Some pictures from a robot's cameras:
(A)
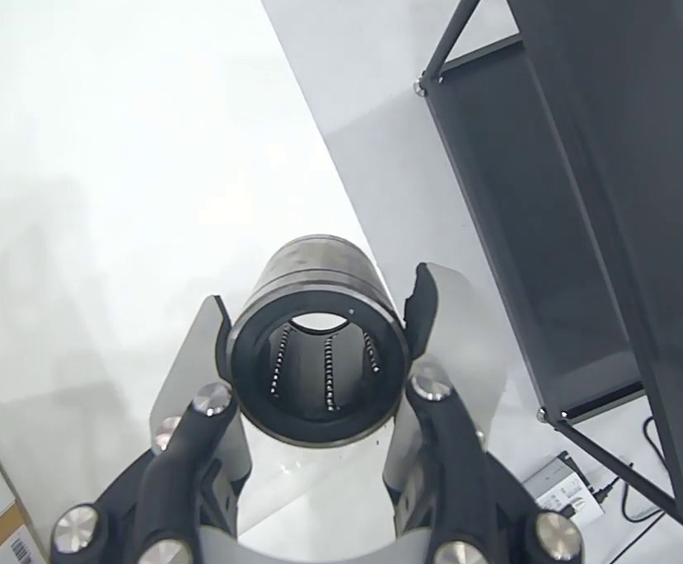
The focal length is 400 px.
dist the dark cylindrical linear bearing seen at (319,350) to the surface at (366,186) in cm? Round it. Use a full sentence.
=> The distance separating the dark cylindrical linear bearing seen at (319,350) and the surface at (366,186) is roughly 81 cm.
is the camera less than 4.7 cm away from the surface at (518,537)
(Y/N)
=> N.
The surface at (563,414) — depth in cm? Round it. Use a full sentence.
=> In this image, the depth of the surface at (563,414) is roughly 85 cm.
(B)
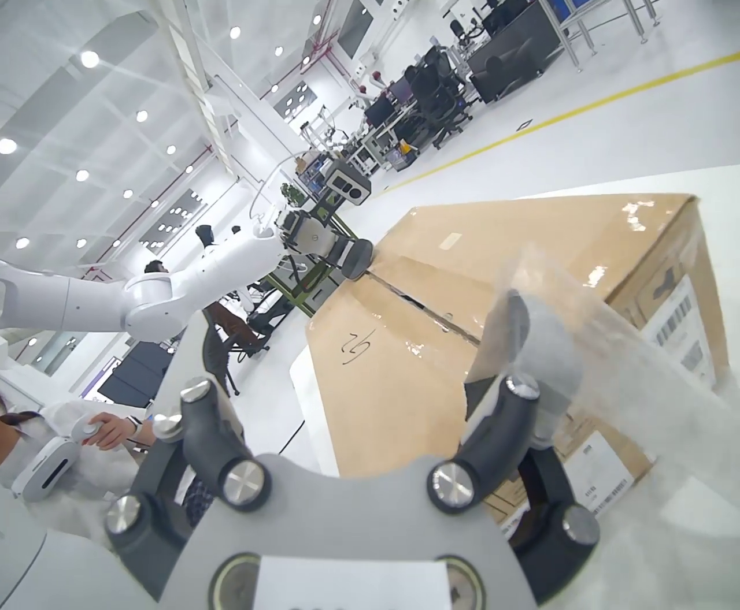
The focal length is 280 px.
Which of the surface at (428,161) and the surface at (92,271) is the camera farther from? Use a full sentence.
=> Between the surface at (428,161) and the surface at (92,271), the more distant from the lens is the surface at (92,271).
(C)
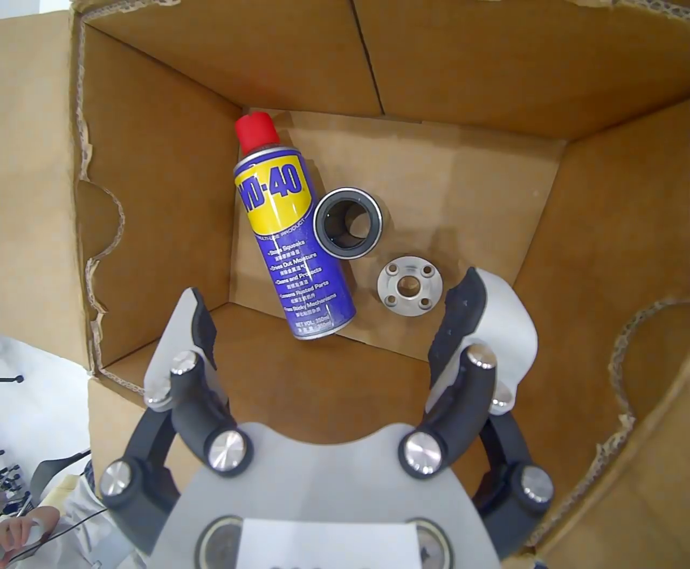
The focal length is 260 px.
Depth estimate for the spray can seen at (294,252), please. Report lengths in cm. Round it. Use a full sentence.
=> The spray can seen at (294,252) lies at roughly 20 cm from the camera.
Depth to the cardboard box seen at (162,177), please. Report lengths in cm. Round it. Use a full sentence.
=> From the viewpoint of this photo, the cardboard box seen at (162,177) is 19 cm away.
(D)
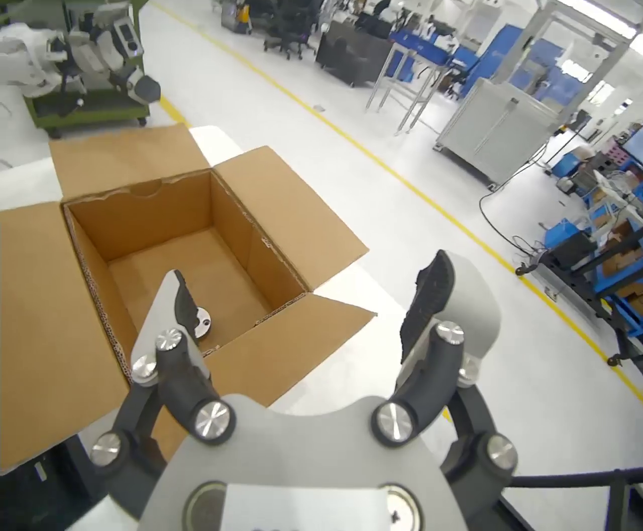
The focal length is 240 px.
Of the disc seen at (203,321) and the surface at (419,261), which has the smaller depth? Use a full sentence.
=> Of the two, the disc seen at (203,321) and the surface at (419,261), the one nearest the camera is the disc seen at (203,321).
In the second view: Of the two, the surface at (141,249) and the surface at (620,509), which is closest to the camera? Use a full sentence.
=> In the comparison between the surface at (141,249) and the surface at (620,509), the closer to the camera is the surface at (620,509).
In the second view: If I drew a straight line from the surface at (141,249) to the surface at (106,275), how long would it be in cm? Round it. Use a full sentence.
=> The distance from the surface at (141,249) to the surface at (106,275) is 85 cm.
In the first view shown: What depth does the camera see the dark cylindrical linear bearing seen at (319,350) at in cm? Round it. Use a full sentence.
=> By my estimate, the dark cylindrical linear bearing seen at (319,350) is 13 cm from the camera.
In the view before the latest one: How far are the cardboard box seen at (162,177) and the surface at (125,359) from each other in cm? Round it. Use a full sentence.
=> In the real scene, the cardboard box seen at (162,177) and the surface at (125,359) are separated by 14 cm, point to point.
